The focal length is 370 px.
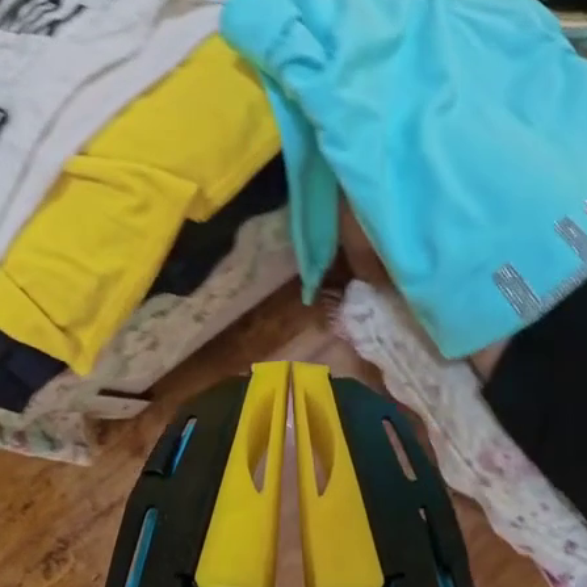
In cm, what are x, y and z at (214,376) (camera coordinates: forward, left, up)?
(96.5, 21.4, -21.7)

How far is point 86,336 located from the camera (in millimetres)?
403

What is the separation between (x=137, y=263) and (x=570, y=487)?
1.658 ft

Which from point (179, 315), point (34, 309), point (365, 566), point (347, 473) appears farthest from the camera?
point (179, 315)

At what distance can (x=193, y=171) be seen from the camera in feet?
1.246

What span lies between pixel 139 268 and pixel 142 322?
16.6 centimetres

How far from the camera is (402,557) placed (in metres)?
0.057

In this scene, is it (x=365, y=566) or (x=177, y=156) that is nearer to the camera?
(x=365, y=566)

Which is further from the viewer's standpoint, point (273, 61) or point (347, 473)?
point (273, 61)

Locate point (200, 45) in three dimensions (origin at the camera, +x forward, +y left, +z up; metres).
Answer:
(0.408, 0.114, 0.313)

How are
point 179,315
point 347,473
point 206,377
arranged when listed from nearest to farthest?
point 347,473, point 179,315, point 206,377

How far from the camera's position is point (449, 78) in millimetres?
387

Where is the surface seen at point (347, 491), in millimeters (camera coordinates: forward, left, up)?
(72, -12, -43)

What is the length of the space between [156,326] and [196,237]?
21.0 cm

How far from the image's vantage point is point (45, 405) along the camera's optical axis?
19.93 inches

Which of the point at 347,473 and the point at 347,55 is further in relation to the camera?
the point at 347,55

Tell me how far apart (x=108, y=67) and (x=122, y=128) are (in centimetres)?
10.2

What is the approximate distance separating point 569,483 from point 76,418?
2.670 ft

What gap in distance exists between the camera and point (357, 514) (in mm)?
67

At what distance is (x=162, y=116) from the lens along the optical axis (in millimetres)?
379

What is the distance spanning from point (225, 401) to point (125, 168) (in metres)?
0.339

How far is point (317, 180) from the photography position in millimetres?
472

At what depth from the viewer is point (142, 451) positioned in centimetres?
91.8
